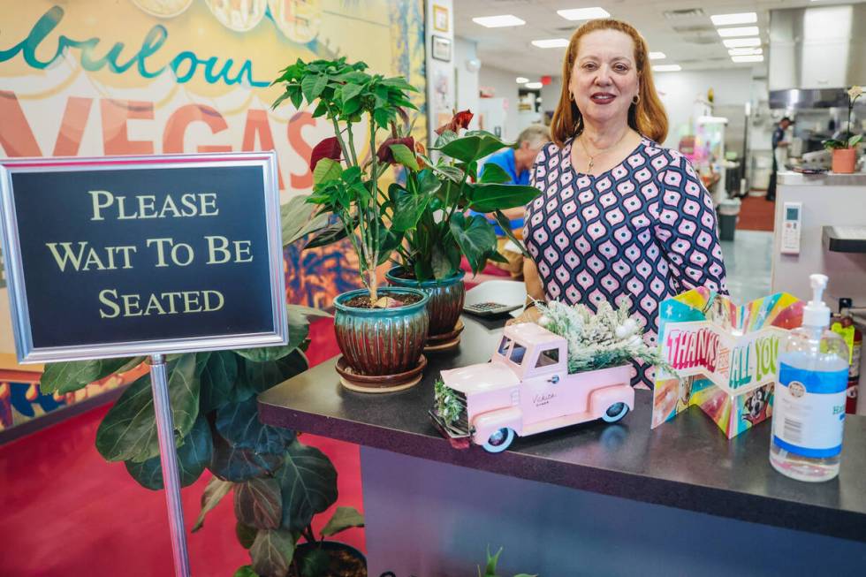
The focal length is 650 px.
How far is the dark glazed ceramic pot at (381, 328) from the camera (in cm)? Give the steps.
Edge pixels: (334, 331), (428, 331)
Physical size: about 17.6 cm
Size in the image = 428 - 334 = 94 px
Depth = focal length * physical size / size in the image = 650 * 17.6 / 94 = 121.7 cm
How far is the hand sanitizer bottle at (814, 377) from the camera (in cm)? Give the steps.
Edge pixels: (820, 273), (803, 481)
Physical size: about 27.3 cm
Size in the image = sqrt((820 - 803)^2 + (481 - 273)^2) = 209 px
Depth = focal length * physical size / size in the image = 650 * 27.3 / 209 = 84.9 cm
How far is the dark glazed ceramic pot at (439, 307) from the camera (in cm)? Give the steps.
Edge pixels: (386, 278), (463, 278)
Physical size: about 17.7 cm
Size in the image = 463 - 386 = 77 px
Depth = focal length * physical size / size in the image = 650 * 17.7 / 77 = 149.4 cm
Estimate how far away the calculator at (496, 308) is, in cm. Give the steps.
Edge pixels: (463, 311), (522, 306)
Physical size: about 16.8 cm
Size in the image = sqrt((522 - 463)^2 + (311 - 306)^2) = 59 px
Depth = focal length * physical size / size in the image = 650 * 16.8 / 59 = 185.1 cm
